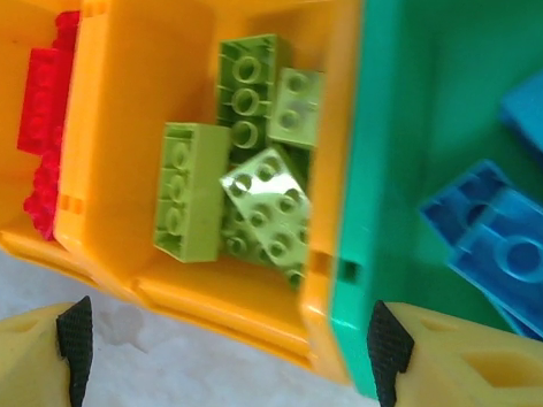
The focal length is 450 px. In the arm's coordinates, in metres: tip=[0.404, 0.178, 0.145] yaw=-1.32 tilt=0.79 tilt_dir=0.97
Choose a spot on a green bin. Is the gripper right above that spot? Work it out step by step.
Green bin: at (458, 13)
Spot straight below the gripper: (325, 286)
Offset right in the picture ≈ 0.034 m
Offset up in the picture ≈ 0.106 m
Picture right, in the arm's axes = (cos(yaw), sin(yaw)) = (cos(-1.32), sin(-1.32)) = (0.248, -0.969)
Picture up, in the arm's axes = (-sin(yaw), cos(yaw)) = (0.969, 0.248)
Move = offset right * picture right + offset up * picture up = 0.034 * (0.248, -0.969) + 0.106 * (0.969, 0.248) = (0.111, -0.007) m
Target = tip + move = (0.404, 0.178) + (0.111, -0.007) = (0.515, 0.171) m
Distance to move = sqrt(0.111^2 + (-0.007)^2) = 0.111 m
Lined up (within 0.02 m)? 0.111 >= 0.02, so no
